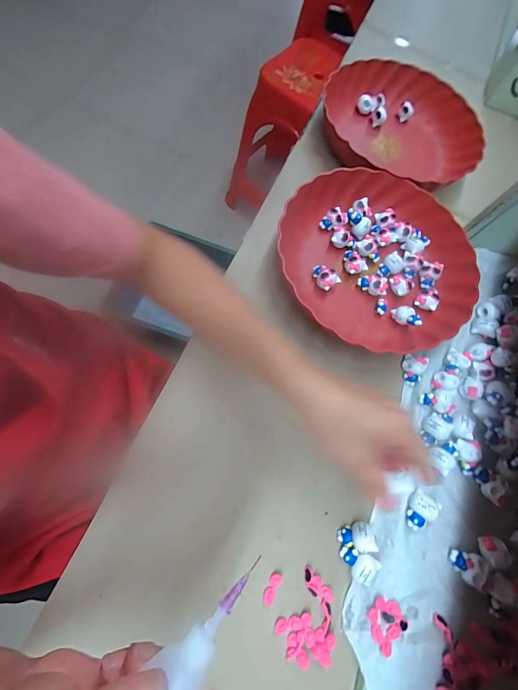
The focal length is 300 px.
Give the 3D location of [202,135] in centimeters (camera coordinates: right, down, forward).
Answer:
(-22.3, -82.9, 117.1)

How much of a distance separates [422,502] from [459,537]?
0.053 metres

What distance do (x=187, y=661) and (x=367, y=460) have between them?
149 mm

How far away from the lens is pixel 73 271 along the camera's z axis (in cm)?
23.6

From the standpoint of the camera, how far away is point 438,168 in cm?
48.1

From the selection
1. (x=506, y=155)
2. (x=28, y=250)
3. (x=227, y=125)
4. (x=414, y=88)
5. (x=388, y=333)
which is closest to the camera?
(x=28, y=250)

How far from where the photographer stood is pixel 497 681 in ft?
0.828

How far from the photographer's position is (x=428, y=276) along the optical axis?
1.272ft

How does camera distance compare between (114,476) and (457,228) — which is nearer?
(114,476)

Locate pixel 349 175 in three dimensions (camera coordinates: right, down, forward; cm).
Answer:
(11.8, -22.1, 38.7)

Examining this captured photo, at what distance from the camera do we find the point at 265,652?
10.21 inches

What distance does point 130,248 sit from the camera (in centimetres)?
24.8

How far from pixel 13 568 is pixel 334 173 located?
0.514 m

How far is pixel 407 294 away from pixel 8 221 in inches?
15.69

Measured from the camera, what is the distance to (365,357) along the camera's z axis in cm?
35.3

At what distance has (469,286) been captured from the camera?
359 millimetres

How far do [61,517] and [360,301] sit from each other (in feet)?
1.285

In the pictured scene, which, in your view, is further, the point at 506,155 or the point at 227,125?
the point at 227,125

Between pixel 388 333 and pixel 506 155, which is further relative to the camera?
pixel 506 155

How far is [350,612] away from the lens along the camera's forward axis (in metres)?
0.273

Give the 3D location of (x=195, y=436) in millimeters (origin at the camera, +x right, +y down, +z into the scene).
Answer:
(-68, 99, 318)

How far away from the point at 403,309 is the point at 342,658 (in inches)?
13.72

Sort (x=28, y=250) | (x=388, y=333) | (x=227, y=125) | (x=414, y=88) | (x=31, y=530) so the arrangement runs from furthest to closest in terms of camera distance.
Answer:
(x=227, y=125)
(x=414, y=88)
(x=388, y=333)
(x=31, y=530)
(x=28, y=250)
